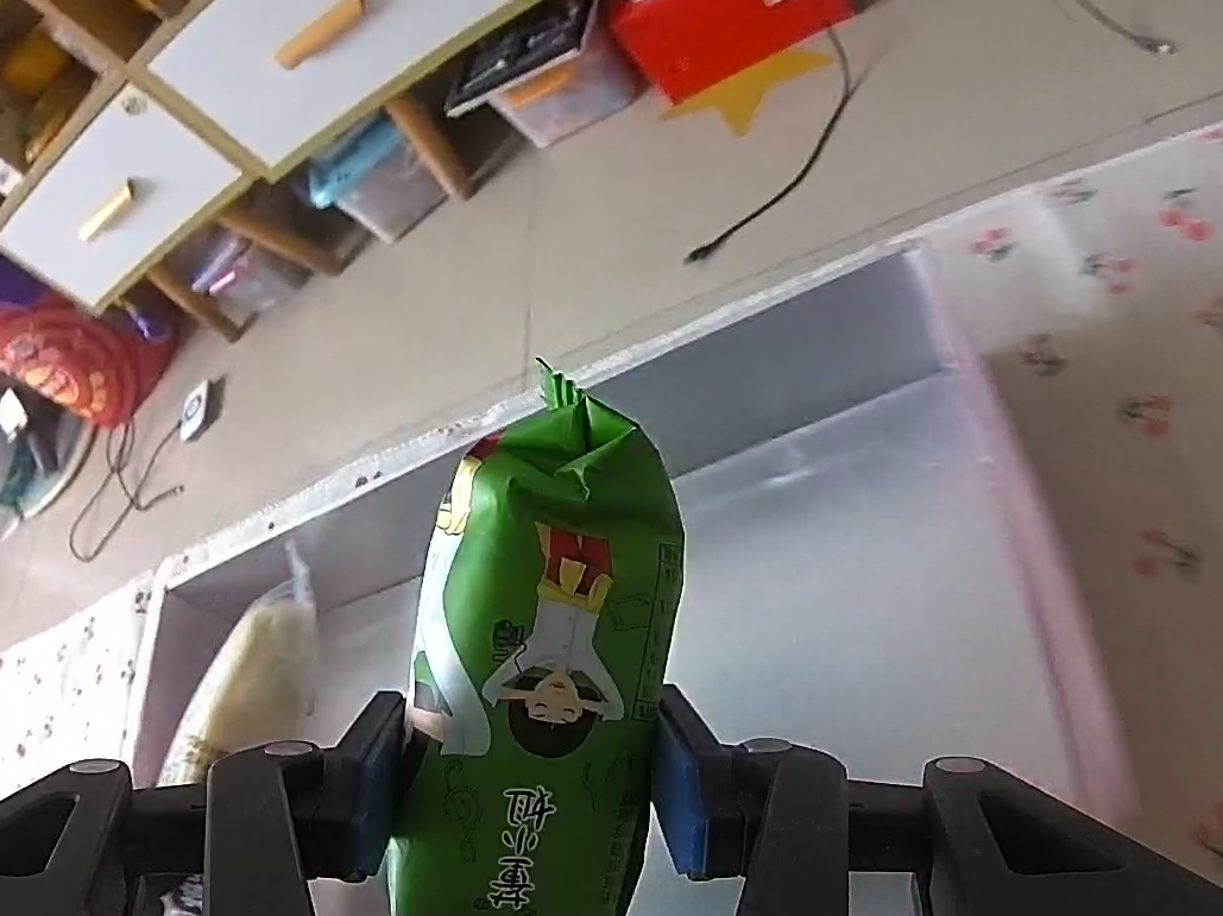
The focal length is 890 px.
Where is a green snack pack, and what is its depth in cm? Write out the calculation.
Pixel: (555, 557)
Opposite edges: (413, 649), (661, 685)
Apparent size = √((661 − 413)² + (685 − 649)²) = 251 px
Physical size ≈ 3.3 cm
Depth = focal length × physical size / apparent size = 890 × 3.3 / 251 = 11.7 cm
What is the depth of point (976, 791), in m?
0.078
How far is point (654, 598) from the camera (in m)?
0.115
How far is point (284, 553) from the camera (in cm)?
26.3
